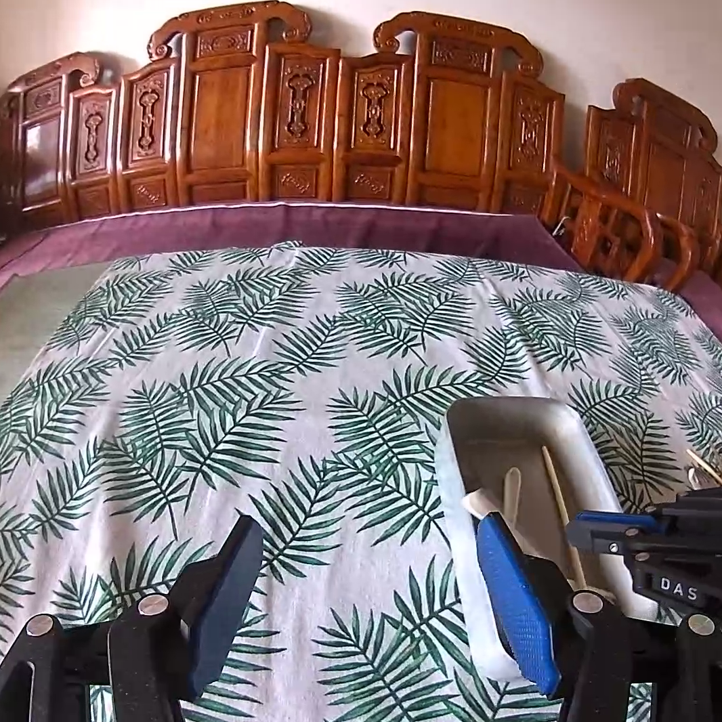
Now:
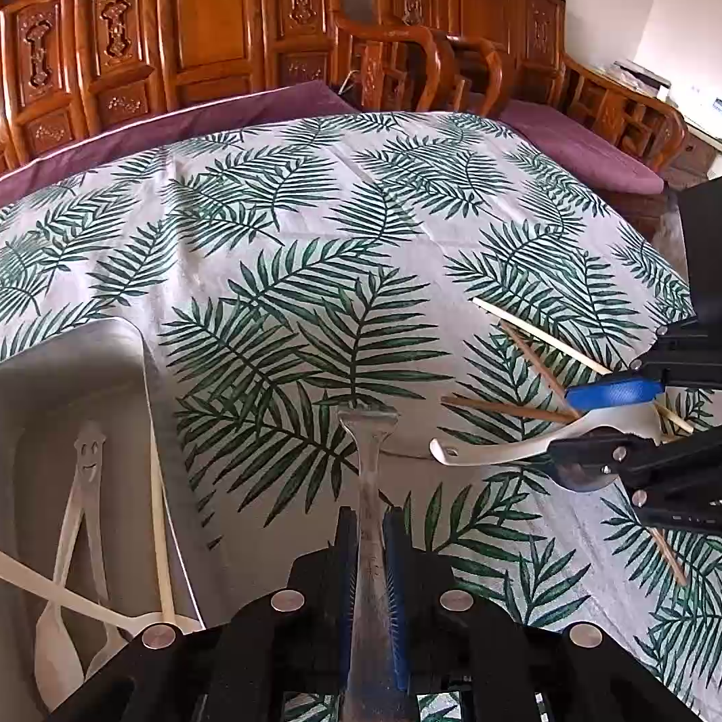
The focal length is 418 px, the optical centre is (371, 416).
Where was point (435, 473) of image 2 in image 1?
hidden
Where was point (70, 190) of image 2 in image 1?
[396, 264]
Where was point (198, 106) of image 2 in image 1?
[436, 209]
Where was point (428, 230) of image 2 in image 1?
[663, 390]
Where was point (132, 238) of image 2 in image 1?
[486, 335]
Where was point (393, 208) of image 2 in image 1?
[642, 369]
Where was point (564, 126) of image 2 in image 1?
[715, 295]
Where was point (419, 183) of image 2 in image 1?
[652, 352]
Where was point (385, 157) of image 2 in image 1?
[628, 324]
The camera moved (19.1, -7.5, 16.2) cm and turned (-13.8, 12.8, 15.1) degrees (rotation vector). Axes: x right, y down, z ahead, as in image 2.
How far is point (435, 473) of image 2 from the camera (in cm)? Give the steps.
Same point in image 1: hidden, so can't triangulate
Depth by eye ≈ 20.9 cm
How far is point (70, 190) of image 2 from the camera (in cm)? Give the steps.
Same point in image 1: (396, 264)
Lens distortion: too large to triangulate
Depth by eye ≈ 33.8 cm
